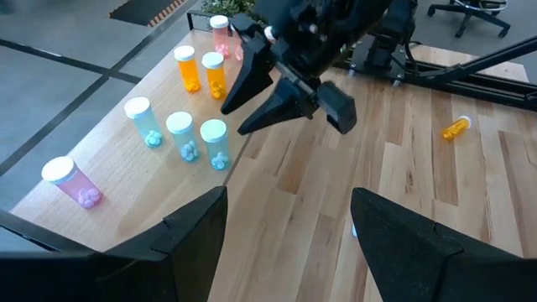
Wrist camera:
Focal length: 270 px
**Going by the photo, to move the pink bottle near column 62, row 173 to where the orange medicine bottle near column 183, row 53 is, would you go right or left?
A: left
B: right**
B

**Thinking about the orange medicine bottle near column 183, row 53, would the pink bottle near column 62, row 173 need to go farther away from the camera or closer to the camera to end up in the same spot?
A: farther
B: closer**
A

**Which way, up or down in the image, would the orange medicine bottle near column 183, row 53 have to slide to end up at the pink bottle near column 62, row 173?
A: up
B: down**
B

